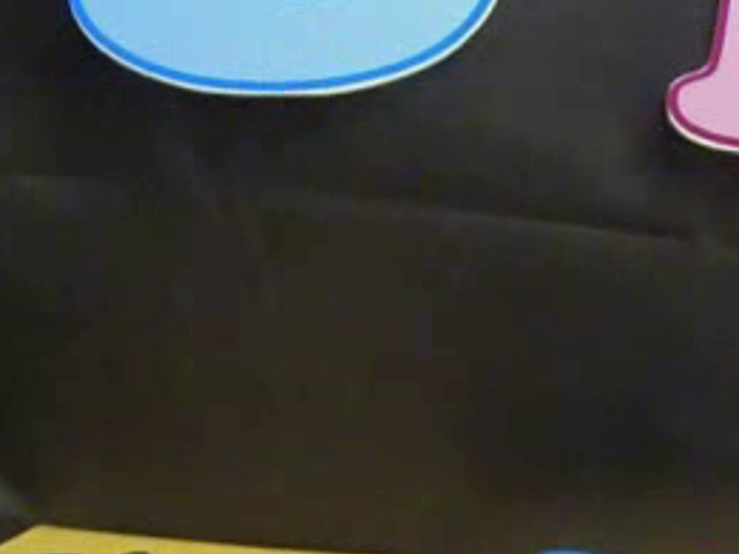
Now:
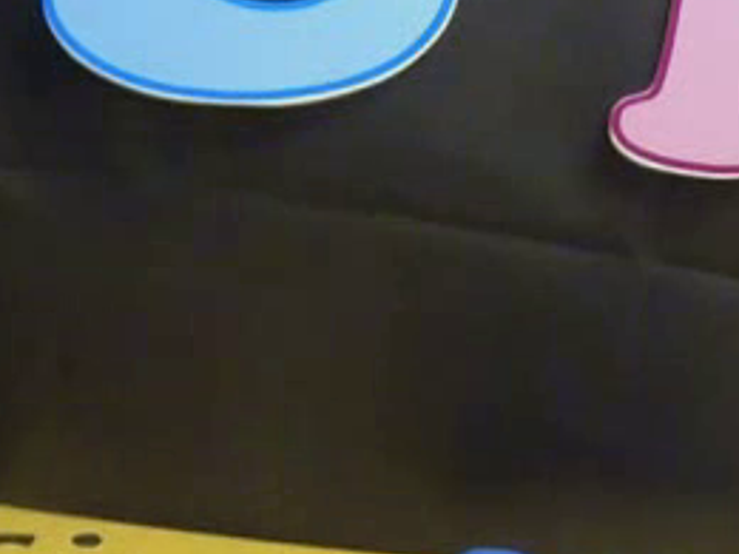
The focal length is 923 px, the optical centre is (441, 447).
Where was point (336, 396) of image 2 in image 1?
[396, 397]
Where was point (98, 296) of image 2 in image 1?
[141, 301]
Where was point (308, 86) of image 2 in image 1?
[352, 74]
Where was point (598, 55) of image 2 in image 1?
[649, 34]
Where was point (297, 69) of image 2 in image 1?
[339, 57]
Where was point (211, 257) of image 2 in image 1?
[259, 256]
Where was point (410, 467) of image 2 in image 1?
[476, 468]
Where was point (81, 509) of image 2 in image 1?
[129, 527]
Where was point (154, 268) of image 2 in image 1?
[200, 270]
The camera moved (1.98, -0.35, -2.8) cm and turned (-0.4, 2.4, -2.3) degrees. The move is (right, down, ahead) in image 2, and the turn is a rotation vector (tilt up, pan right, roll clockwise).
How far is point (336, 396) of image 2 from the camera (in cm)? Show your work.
In image 1: (396, 397)
Lens distortion: too large to triangulate
Depth by eye ≈ 67.0 cm
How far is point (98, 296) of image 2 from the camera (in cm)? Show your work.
In image 1: (141, 301)
Lens distortion: too large to triangulate
Depth by eye ≈ 62.8 cm
